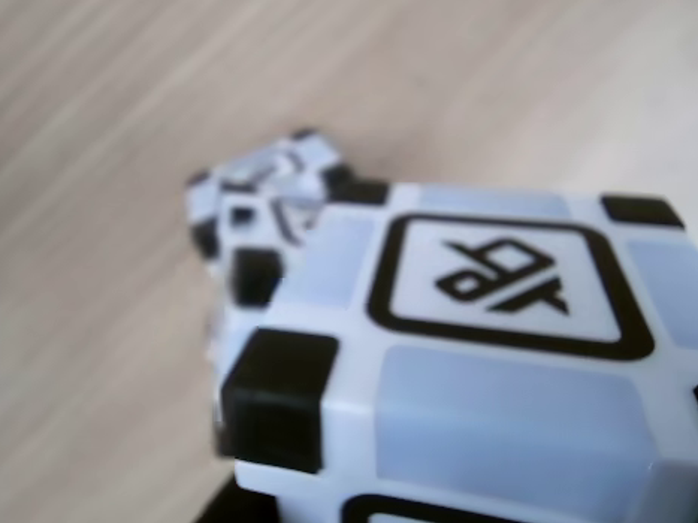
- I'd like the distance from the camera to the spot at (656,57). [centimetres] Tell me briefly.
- From the viewpoint of this photo, the spot at (656,57) is 13.2 centimetres away.
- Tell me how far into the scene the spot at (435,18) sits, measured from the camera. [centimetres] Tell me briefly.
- Seen from the camera, the spot at (435,18) lies at a depth of 13.3 centimetres.
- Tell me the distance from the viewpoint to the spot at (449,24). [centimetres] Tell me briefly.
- In this image, the depth of the spot at (449,24) is roughly 13.4 centimetres.
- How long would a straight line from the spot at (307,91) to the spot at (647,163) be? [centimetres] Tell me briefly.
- The estimated distance from the spot at (647,163) to the spot at (307,91) is 13.9 centimetres.
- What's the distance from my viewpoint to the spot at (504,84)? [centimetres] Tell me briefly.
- Relative to the camera, the spot at (504,84) sits at a depth of 14.1 centimetres.
